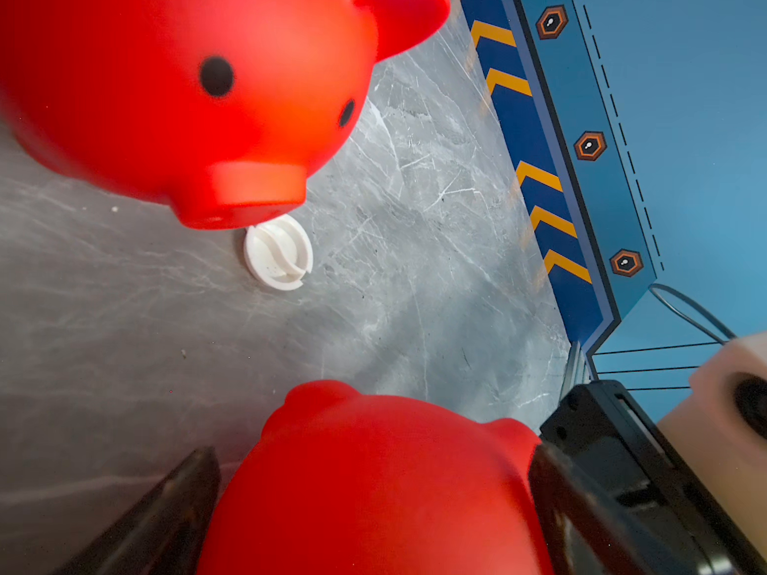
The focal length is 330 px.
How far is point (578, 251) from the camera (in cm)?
61.1
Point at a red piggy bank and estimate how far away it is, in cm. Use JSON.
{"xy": [375, 486], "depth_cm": 7.4}
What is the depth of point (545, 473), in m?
0.088
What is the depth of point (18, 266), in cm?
9.5
